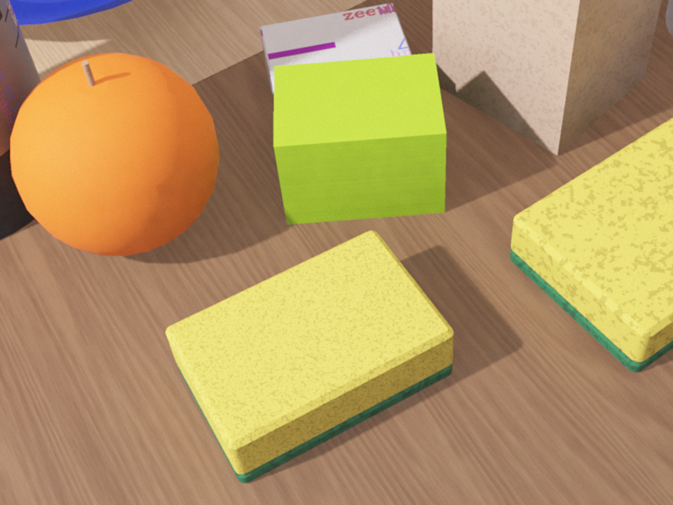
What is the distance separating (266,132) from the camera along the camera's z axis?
449mm

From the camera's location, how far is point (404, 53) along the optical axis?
43.8 cm

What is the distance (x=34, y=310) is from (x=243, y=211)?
0.093m

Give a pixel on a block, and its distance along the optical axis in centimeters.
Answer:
[359,139], 37.8 centimeters

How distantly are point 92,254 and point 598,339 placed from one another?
0.671 feet

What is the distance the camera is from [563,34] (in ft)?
1.248

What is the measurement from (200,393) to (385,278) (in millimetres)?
78

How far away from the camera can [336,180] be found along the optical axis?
395 millimetres

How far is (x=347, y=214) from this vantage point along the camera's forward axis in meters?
0.411

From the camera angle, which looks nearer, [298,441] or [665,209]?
[298,441]

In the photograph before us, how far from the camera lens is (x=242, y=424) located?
0.326 metres

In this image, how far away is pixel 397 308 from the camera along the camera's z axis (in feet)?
1.150

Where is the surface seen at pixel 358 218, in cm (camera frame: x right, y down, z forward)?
(0.9, -1.4, 41.3)

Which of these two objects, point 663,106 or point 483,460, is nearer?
point 483,460

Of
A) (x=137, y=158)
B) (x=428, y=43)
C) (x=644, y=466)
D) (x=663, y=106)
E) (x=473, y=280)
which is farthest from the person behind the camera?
(x=428, y=43)

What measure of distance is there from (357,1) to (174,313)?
0.202 metres

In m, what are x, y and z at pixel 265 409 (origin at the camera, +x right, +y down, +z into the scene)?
(-0.023, 0.052, 0.329)

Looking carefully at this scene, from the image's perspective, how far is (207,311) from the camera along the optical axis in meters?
0.355
